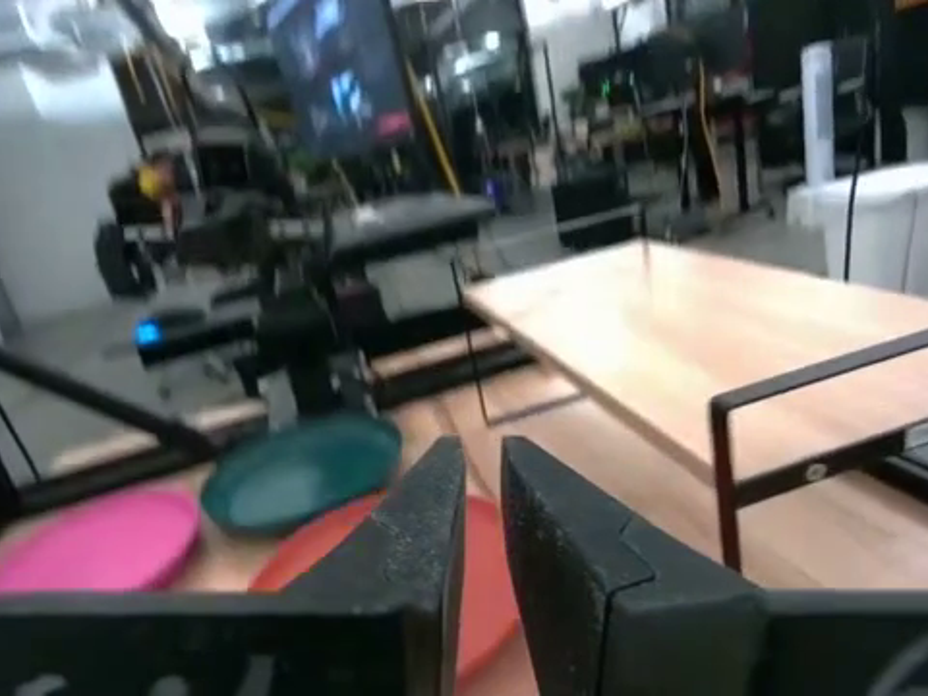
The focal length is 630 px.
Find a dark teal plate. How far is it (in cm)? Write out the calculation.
Position in the image: (323, 463)
Edges: (209, 516), (396, 427)
Apparent size = √((396 - 209)² + (516 - 427)²) = 207 px
True size ≈ 18.9 cm
Depth = focal length · true size / apparent size = 630 · 18.9 / 207 = 57.5 cm
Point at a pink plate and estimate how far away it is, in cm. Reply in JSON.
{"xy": [113, 548], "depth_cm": 57.4}
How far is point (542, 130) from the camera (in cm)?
401.1
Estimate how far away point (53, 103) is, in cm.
359.5
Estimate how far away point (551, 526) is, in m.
0.08
